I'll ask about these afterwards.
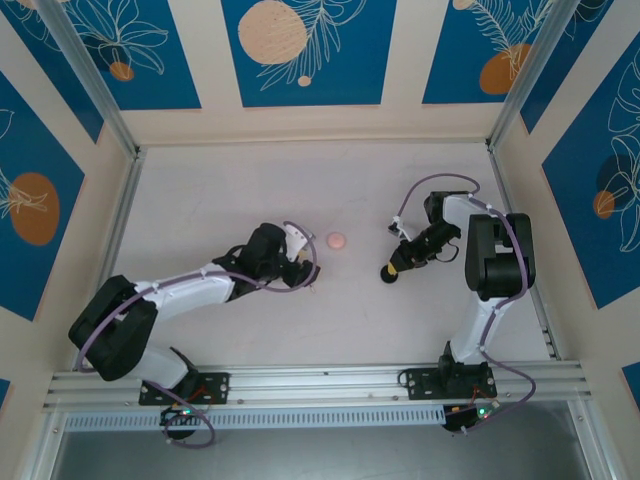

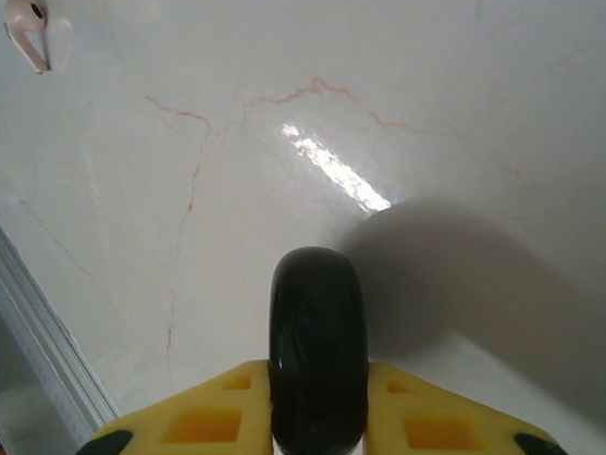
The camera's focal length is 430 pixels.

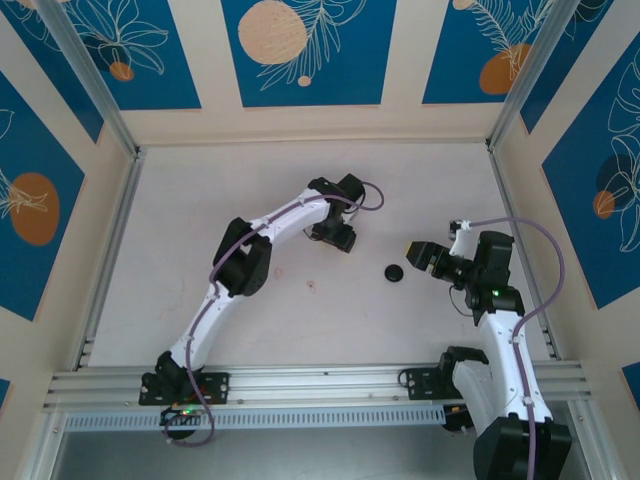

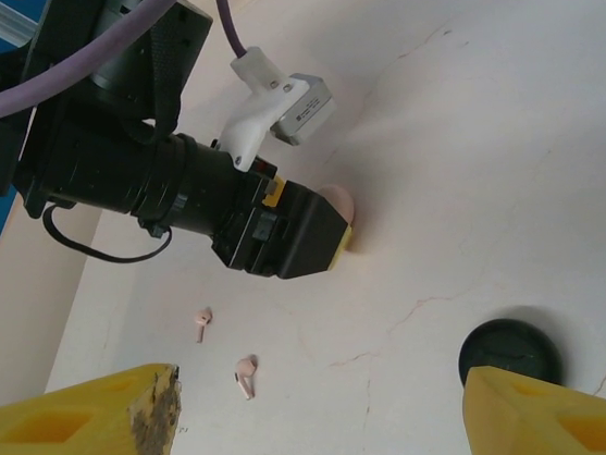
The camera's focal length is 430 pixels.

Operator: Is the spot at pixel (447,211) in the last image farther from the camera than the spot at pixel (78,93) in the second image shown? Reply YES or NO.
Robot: YES
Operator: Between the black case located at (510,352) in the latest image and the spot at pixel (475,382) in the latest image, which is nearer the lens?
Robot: spot at pixel (475,382) in the latest image
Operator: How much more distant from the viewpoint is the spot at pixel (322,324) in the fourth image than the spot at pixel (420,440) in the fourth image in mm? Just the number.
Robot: 83
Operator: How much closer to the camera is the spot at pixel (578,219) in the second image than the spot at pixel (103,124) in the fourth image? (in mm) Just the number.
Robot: 146
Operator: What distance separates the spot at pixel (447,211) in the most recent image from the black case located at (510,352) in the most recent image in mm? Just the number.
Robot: 103
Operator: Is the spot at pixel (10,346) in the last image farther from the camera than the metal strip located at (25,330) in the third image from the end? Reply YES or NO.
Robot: YES
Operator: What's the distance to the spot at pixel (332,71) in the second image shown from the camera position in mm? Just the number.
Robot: 106
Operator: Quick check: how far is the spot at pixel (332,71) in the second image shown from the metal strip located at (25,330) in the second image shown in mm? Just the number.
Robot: 415
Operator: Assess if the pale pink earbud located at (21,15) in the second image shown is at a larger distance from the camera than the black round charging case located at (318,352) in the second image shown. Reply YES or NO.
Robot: YES
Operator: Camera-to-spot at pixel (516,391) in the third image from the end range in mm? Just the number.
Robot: 96
